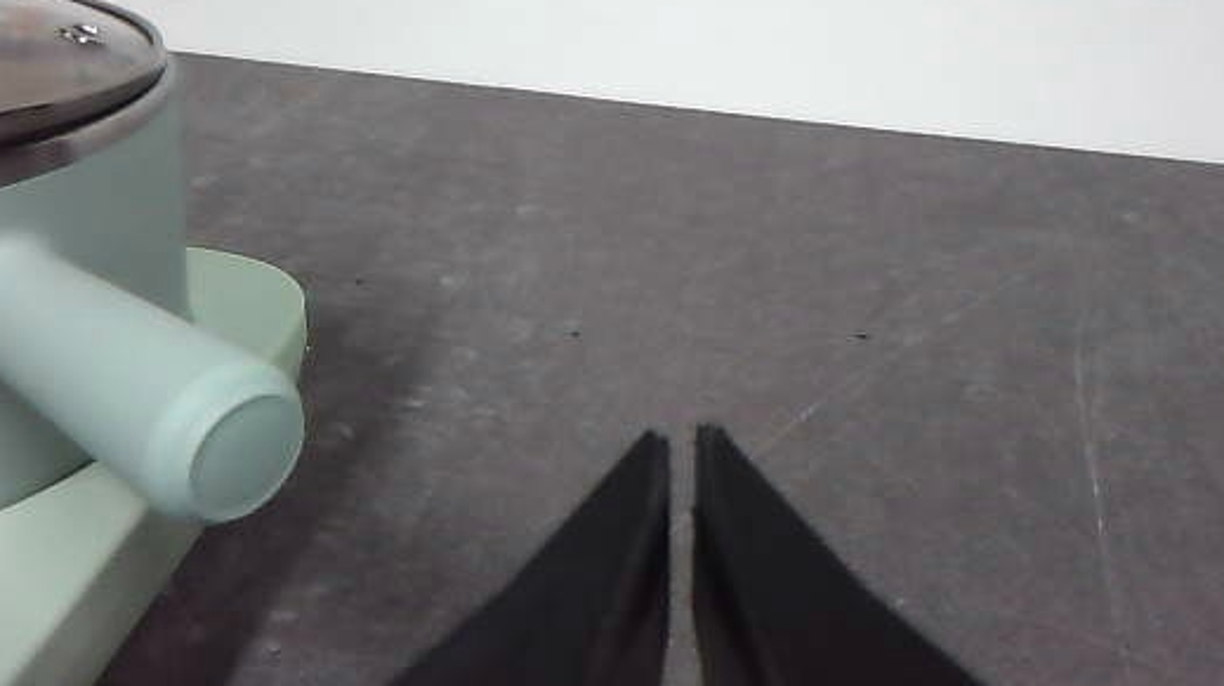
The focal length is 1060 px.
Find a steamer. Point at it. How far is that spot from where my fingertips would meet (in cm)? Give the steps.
Where the fingertips would meet: pixel (685, 466), depth: about 12.3 cm
Steamer: pixel (10, 286), depth: about 22.2 cm
Ahead = object depth - fingertip depth = 22.2 - 12.3 = 9.9 cm
Right of the fingertips: about -13.9 cm
Down from the fingertips: about -1.4 cm
Total distance = sqrt(ahead^2 + right^2 + down^2) = sqrt(9.9^2 + (-13.9)^2 + (-1.4)^2) = 17.1 cm
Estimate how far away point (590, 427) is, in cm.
39.3
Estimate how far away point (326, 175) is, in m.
0.58
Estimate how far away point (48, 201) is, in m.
0.23
